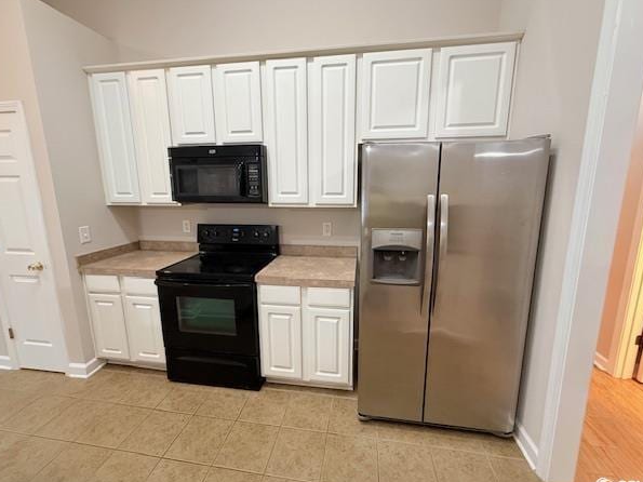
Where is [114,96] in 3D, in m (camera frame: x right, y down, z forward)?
(-1.66, -1.16, 2.22)

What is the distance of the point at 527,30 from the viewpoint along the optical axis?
1.69m

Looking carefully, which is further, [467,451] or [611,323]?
[611,323]

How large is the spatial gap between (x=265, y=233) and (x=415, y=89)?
1.60 meters

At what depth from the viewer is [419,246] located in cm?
161

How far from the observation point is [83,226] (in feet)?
7.38

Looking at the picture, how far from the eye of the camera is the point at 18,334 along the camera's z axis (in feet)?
7.75

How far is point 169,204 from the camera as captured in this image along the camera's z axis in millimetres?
2367

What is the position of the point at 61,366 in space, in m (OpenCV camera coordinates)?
(-2.16, 1.04, 2.36)

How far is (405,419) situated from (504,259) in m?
1.18

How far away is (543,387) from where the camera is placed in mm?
1542

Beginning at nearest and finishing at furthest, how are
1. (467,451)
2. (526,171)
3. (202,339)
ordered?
1. (526,171)
2. (467,451)
3. (202,339)

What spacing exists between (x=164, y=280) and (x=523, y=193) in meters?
2.36

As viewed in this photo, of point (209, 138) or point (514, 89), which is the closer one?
point (514, 89)

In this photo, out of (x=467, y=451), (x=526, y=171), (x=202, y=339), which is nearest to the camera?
(x=526, y=171)

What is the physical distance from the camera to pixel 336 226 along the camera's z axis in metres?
2.48

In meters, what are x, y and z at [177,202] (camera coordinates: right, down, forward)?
(-1.19, -0.32, 2.32)

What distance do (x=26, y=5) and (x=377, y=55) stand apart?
91.5 inches

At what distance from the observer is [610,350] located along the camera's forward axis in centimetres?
239

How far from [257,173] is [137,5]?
194 cm

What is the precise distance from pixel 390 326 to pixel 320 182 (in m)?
1.13

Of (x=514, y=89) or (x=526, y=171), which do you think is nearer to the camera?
(x=526, y=171)

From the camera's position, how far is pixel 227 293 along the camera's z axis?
6.61 feet
